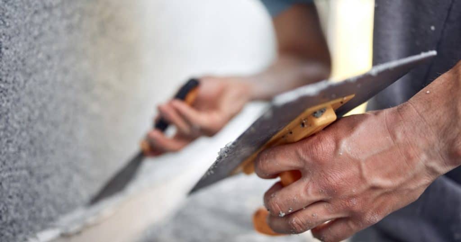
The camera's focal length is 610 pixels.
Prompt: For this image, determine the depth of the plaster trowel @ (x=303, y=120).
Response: About 50.0 centimetres from the camera.

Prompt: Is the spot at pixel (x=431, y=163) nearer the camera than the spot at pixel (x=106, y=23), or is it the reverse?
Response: the spot at pixel (x=431, y=163)

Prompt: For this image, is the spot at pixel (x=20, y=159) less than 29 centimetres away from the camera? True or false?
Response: false

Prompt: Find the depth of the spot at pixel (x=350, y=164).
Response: About 50.5 centimetres.

